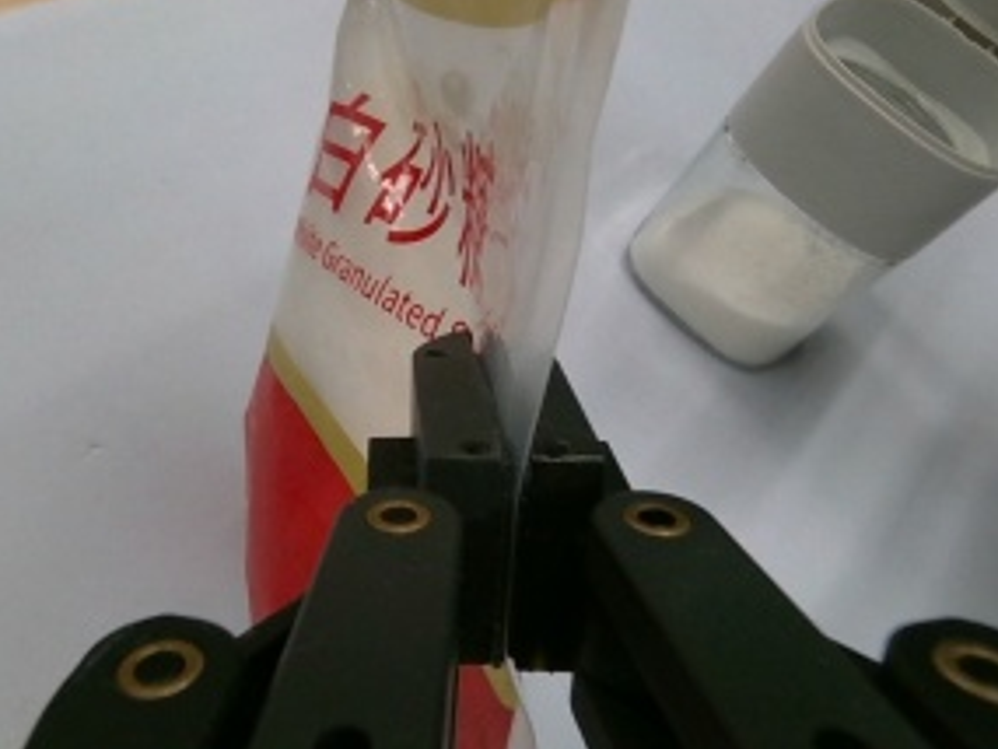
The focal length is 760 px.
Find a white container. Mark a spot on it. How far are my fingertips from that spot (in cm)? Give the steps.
Where the fingertips would meet: pixel (470, 402), depth: about 11.2 cm
White container: pixel (884, 124), depth: about 20.4 cm
Forward = object depth - fingertip depth = 20.4 - 11.2 = 9.2 cm
Right of the fingertips: about 12.0 cm
Down from the fingertips: about -7.4 cm
Total distance = sqrt(forward^2 + right^2 + down^2) = sqrt(9.2^2 + 12.0^2 + (-7.4)^2) = 16.8 cm
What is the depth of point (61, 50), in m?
0.270
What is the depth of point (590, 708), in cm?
7.8
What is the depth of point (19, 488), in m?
0.191
